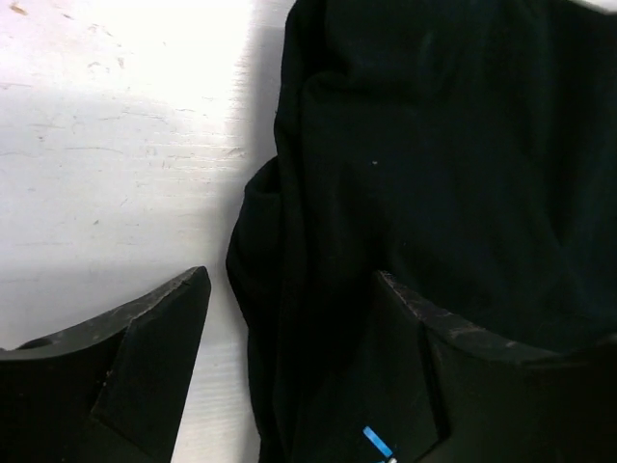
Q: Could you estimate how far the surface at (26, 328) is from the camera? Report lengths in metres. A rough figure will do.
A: ~0.14 metres
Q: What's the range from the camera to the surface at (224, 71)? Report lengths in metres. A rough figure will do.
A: ~0.14 metres
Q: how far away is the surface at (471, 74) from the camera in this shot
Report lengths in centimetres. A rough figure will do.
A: ~15 centimetres
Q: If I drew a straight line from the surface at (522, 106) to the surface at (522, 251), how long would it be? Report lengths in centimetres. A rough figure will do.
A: ~6 centimetres
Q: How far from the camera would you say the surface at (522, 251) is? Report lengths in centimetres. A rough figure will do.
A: ~17 centimetres
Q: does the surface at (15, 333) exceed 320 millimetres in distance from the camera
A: no
